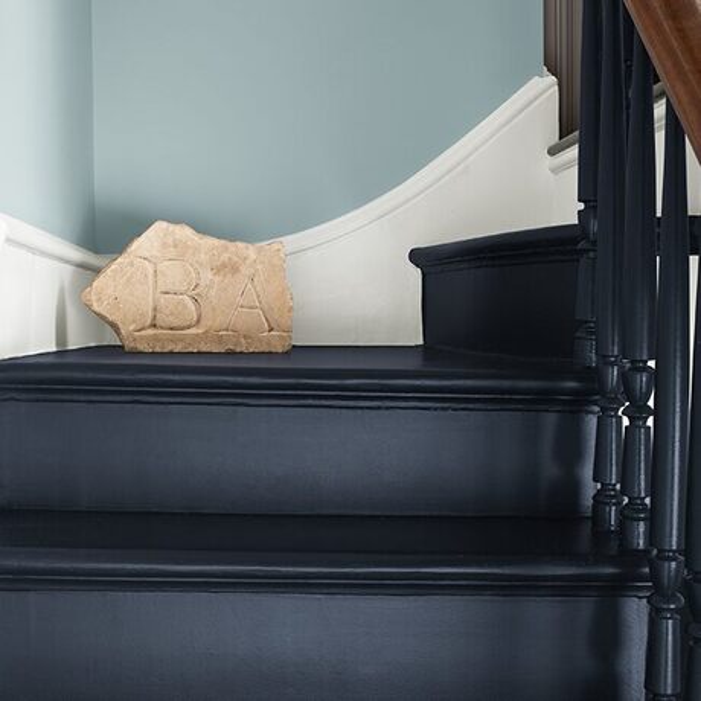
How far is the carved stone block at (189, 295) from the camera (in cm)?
184.7
